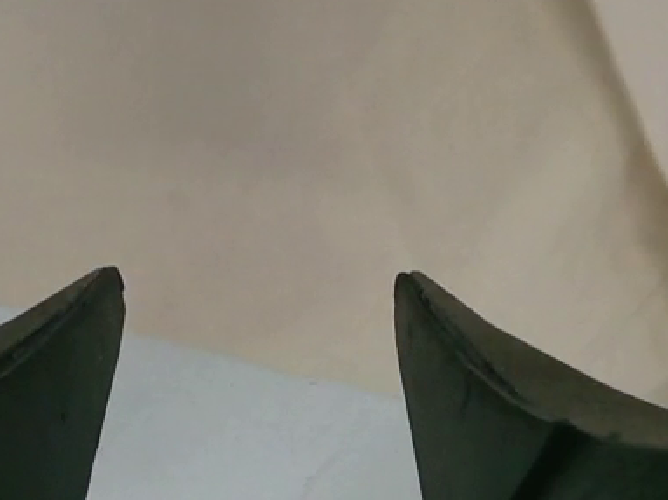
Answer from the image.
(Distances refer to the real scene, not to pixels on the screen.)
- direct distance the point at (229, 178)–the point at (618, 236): 210 mm
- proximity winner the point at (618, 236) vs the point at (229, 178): the point at (229, 178)
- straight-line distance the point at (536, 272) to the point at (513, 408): 296 mm
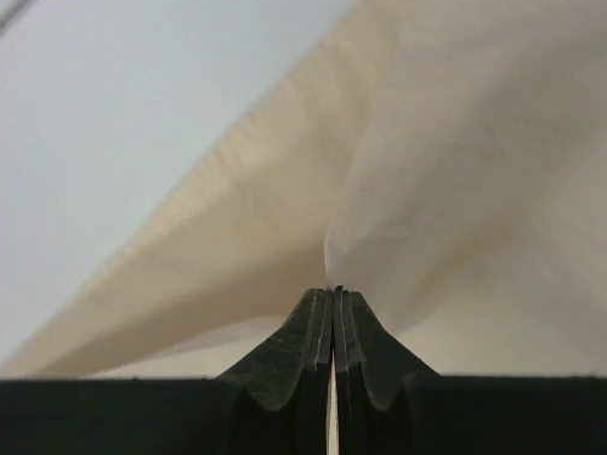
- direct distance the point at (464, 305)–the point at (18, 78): 291 mm
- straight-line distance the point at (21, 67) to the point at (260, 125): 149 mm
